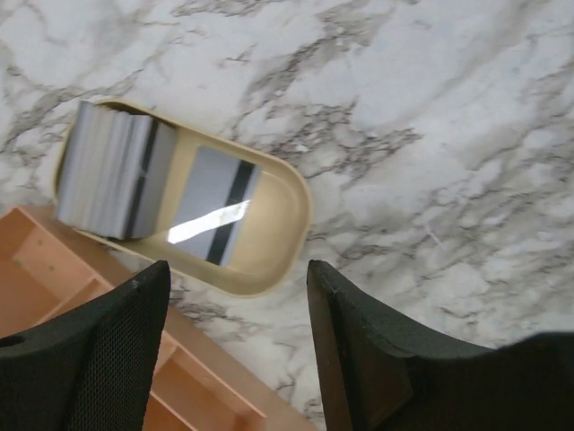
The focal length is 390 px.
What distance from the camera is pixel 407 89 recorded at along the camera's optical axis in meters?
0.304

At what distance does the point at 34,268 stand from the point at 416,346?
1.118 feet

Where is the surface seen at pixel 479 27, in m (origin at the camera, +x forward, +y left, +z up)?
(0.301, -0.143, 0.140)

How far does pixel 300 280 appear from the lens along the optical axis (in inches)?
12.21

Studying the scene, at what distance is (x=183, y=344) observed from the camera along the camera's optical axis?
27.5 cm

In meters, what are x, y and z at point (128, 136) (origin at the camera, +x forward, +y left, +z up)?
(0.256, 0.108, 0.054)

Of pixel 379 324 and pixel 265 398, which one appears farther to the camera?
pixel 265 398

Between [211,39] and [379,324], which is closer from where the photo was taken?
[379,324]

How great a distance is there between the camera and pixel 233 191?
307 millimetres

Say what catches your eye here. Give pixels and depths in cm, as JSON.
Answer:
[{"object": "dish", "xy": [295, 193], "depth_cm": 30.7}]

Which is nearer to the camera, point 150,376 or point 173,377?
point 150,376

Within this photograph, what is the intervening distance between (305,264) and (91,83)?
0.232 metres

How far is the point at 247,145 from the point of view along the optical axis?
309 millimetres

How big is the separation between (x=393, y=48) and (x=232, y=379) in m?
0.276

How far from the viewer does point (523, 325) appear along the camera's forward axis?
0.305m

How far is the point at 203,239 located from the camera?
30.9 centimetres

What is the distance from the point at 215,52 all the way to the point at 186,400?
26.5 cm

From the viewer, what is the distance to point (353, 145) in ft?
1.005
